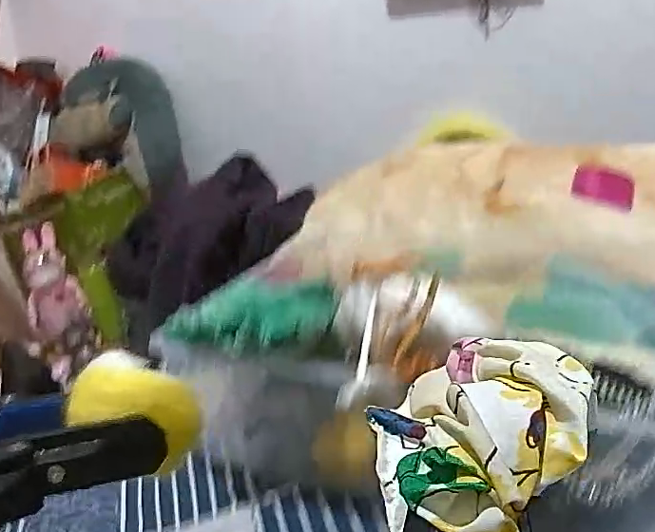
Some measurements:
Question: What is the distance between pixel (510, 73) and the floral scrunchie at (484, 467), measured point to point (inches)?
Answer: 60.7 in

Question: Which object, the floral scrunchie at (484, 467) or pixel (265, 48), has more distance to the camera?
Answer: pixel (265, 48)

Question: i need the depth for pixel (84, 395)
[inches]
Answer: 7.1 in

